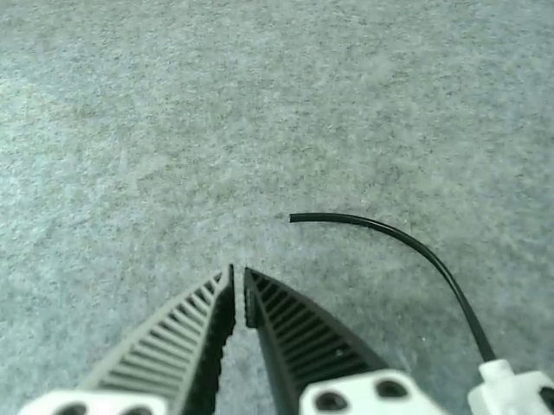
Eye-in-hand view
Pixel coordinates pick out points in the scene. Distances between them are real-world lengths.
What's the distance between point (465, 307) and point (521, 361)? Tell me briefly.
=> Approximately 2.8 cm.
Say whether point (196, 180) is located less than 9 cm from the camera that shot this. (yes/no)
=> no
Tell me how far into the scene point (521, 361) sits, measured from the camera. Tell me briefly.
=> Somewhere near 15.9 cm.
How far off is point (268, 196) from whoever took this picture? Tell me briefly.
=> About 21.1 cm.
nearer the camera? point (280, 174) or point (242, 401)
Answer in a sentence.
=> I'd say point (242, 401).
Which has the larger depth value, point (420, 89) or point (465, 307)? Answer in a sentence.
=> Point (420, 89) is further.
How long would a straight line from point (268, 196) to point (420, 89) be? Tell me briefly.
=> About 12.0 cm.
